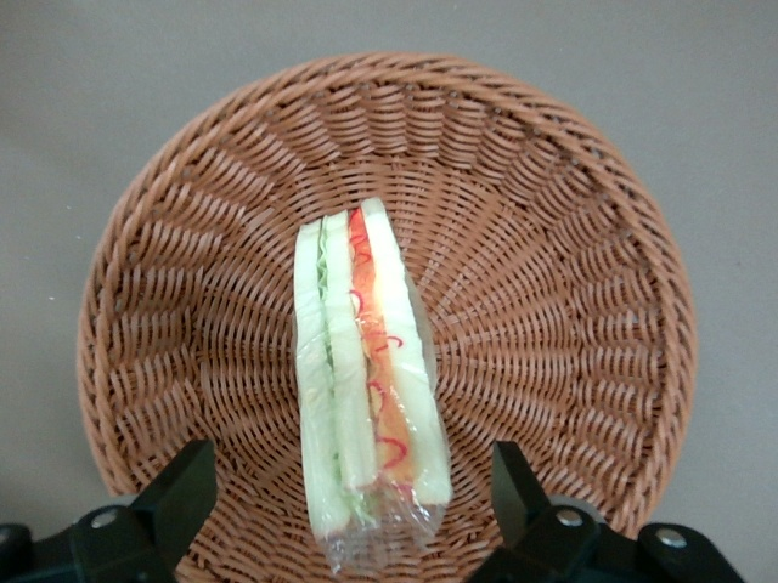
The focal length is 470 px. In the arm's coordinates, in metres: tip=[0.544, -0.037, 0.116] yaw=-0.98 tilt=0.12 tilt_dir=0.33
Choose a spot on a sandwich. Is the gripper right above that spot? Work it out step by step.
Sandwich: at (365, 389)
Going straight down, the gripper lands at: (357, 448)
Gap right in the image ≈ 0.003 m
Gap up in the image ≈ 0.020 m
Image right, in the arm's axes = (cos(yaw), sin(yaw)) = (cos(-0.98), sin(-0.98)) = (0.557, -0.830)
Image up, in the arm's axes = (-sin(yaw), cos(yaw)) = (0.830, 0.557)
Move = gap right × image right + gap up × image up = 0.003 × (0.557, -0.830) + 0.020 × (0.830, 0.557) = (0.018, 0.009) m
Target = tip + move = (0.544, -0.037) + (0.018, 0.009) = (0.562, -0.028) m
Distance to move = √(0.018² + 0.009²) = 0.02012 m
Lined up (within 0.02 m)? 0.02012 ≥ 0.02, so no
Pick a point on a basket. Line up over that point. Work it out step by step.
Basket: at (559, 305)
Going straight down, the gripper lands at: (357, 448)
Gap right in the image ≈ 0.109 m
Gap up in the image ≈ 0.042 m
Image right, in the arm's axes = (cos(yaw), sin(yaw)) = (cos(-0.98), sin(-0.98)) = (0.557, -0.830)
Image up, in the arm's axes = (-sin(yaw), cos(yaw)) = (0.830, 0.557)
Move = gap right × image right + gap up × image up = 0.109 × (0.557, -0.830) + 0.042 × (0.830, 0.557) = (0.096, -0.067) m
Target = tip + move = (0.544, -0.037) + (0.096, -0.067) = (0.640, -0.104) m
Distance to move = √(0.096² + (-0.067)²) = 0.117 m
Lined up to begin with (within 0.02 m)? 0.117 ≥ 0.02, so no
